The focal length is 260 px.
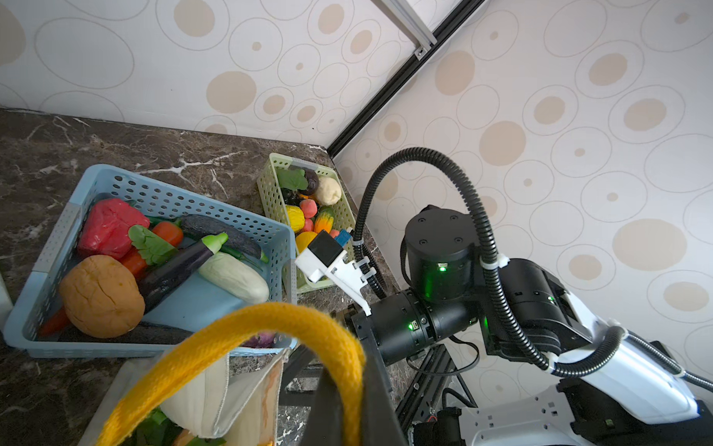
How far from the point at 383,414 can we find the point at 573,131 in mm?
770

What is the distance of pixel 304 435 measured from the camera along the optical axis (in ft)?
0.202

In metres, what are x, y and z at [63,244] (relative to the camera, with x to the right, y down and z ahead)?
(-0.312, 0.021, 0.263)

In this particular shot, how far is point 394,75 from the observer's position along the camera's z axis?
79.1cm

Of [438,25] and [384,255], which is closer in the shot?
[438,25]

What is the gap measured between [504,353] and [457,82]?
698 mm

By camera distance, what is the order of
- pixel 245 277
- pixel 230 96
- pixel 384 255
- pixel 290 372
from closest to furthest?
pixel 290 372 → pixel 245 277 → pixel 230 96 → pixel 384 255

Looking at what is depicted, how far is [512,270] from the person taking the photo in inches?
10.12

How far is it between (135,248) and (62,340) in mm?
115

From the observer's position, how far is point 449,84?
2.415ft

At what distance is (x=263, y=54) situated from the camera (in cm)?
51.2

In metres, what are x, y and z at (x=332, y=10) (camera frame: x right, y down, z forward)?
(-0.049, -0.391, 0.508)

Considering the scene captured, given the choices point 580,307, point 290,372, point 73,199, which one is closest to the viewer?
point 290,372

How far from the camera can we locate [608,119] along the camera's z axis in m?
0.575

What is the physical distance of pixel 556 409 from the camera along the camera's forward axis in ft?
1.263

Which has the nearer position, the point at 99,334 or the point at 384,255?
the point at 99,334

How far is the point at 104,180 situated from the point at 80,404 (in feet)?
0.814

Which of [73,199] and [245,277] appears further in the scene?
[245,277]

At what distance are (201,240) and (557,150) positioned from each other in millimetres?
776

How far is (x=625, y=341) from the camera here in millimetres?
260

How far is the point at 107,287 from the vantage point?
0.897ft

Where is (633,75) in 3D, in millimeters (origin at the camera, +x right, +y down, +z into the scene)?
(565, -282, 547)

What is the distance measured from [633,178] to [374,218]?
2.100 ft
